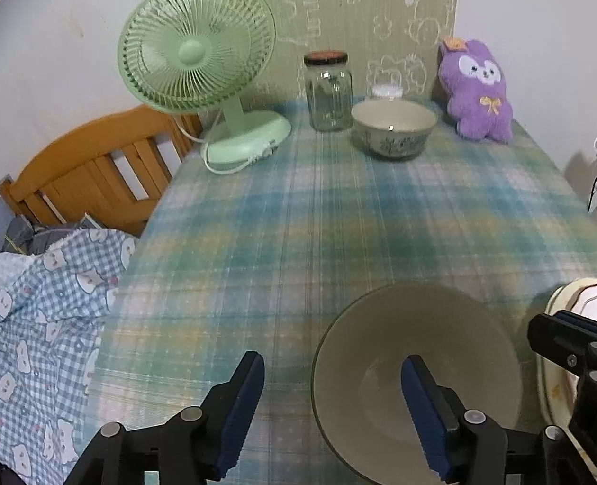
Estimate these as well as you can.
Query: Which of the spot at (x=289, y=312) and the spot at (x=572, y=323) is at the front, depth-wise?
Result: the spot at (x=572, y=323)
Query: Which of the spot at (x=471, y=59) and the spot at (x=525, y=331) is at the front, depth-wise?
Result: the spot at (x=525, y=331)
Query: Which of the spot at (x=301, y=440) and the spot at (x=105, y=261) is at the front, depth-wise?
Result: the spot at (x=301, y=440)
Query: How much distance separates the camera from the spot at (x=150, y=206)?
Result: approximately 794 mm
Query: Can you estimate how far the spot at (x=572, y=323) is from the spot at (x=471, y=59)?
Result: approximately 518 mm
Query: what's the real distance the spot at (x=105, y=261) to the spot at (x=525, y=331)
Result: approximately 936 mm
